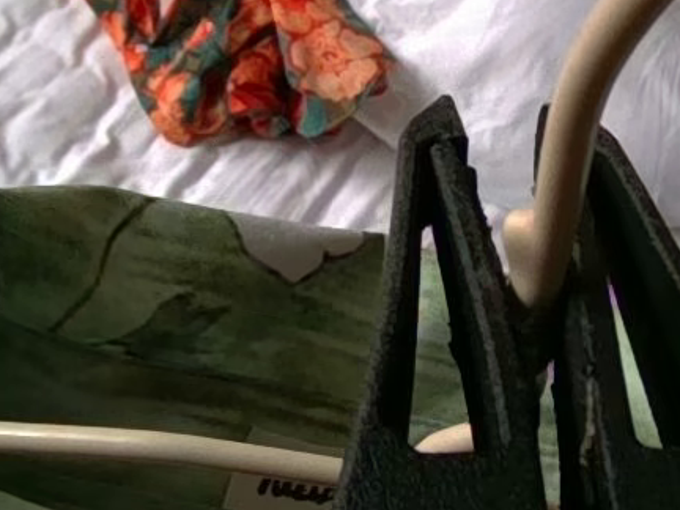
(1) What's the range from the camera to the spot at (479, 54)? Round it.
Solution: It's 39 inches away.
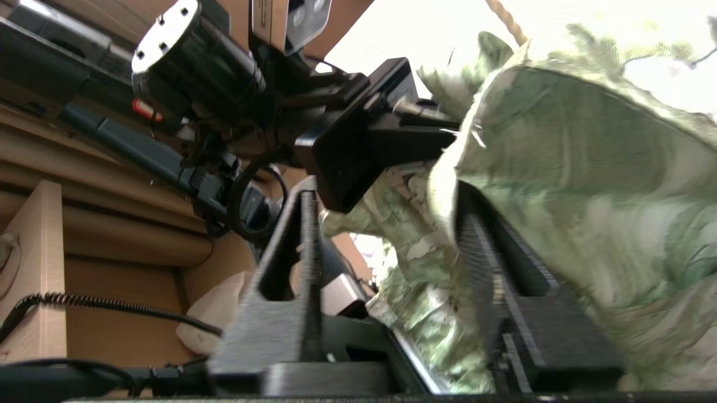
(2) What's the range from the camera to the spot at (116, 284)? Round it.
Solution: It's 60 inches away.
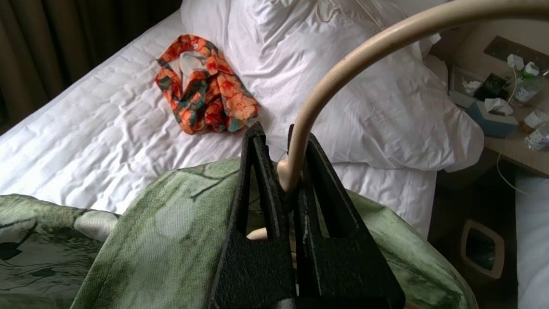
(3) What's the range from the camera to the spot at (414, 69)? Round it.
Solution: It's 41 inches away.
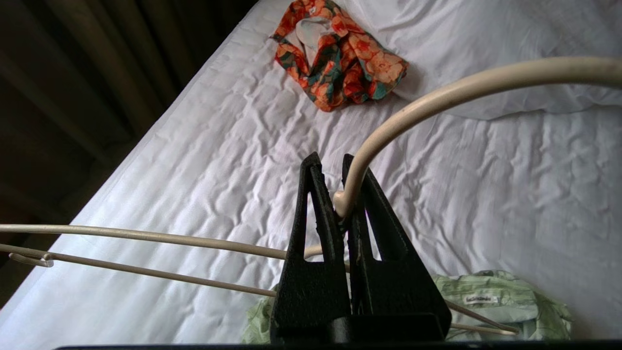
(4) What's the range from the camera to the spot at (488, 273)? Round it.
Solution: It's 24 inches away.
